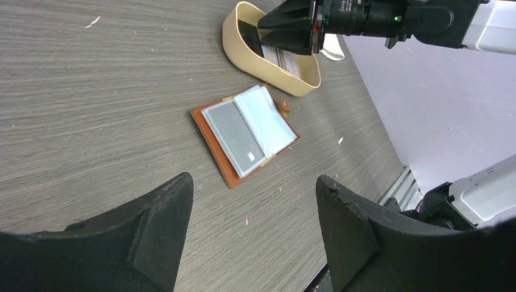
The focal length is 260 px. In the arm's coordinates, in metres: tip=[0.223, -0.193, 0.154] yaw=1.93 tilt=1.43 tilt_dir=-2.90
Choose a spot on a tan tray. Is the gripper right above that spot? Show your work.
Tan tray: at (246, 12)
Going straight down, the gripper lands at: (156, 224)
Gap right in the image ≈ 0.059 m
Gap up in the image ≈ 0.322 m
Image right, in the arm's axes = (cos(yaw), sin(yaw)) = (cos(1.93), sin(1.93)) = (-0.352, 0.936)
Image up, in the arm's axes = (-sin(yaw), cos(yaw)) = (-0.936, -0.352)
Move = gap right * image right + gap up * image up = 0.059 * (-0.352, 0.936) + 0.322 * (-0.936, -0.352) = (-0.322, -0.058) m
Target = tip + move = (0.223, -0.193) + (-0.322, -0.058) = (-0.099, -0.251) m
Distance to move = sqrt((-0.322)^2 + (-0.058)^2) = 0.327 m
Lined up (within 0.02 m)? 0.327 >= 0.02, so no
